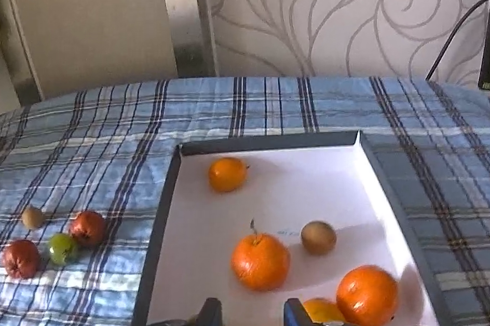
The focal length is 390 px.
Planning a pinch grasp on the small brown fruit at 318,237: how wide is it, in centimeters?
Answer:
2.6
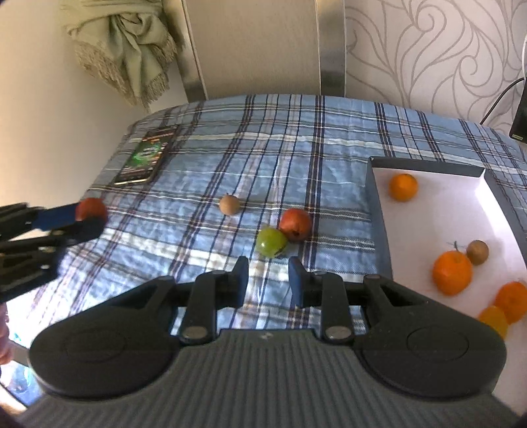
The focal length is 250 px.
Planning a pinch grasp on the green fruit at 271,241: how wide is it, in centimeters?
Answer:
2.9
